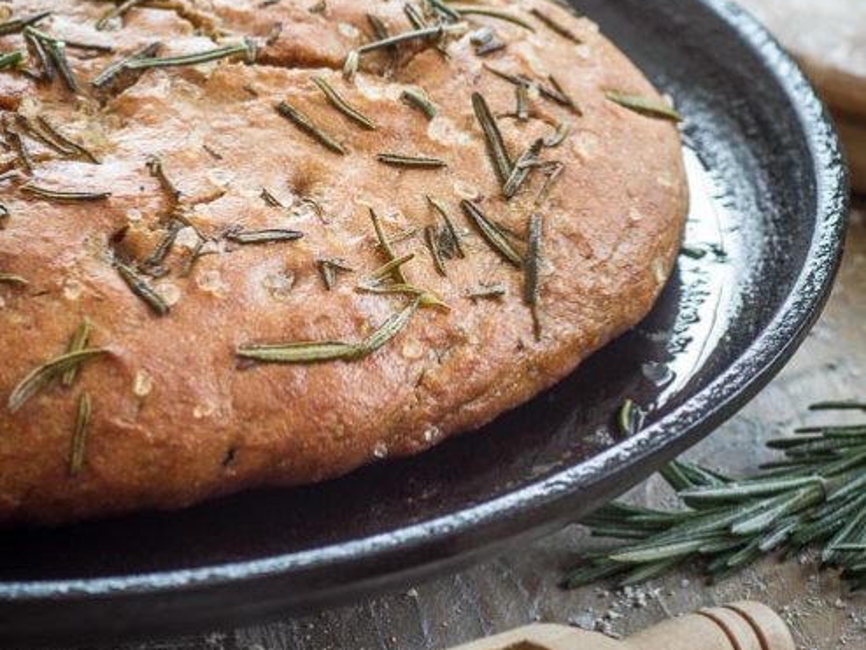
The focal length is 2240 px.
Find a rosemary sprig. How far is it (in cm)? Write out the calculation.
Position in the image: (332, 346)
Endpoints: (237, 354), (409, 321)
Apparent size = sqrt((409 - 237)**2 + (354 - 321)**2) = 175 px
Real size ~ 3.6 cm
Distance = focal length * real size / apparent size = 2240 * 3.6 / 175 = 46.1 cm
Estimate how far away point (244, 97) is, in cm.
50.3
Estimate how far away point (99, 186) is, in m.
0.471
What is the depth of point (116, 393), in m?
0.450
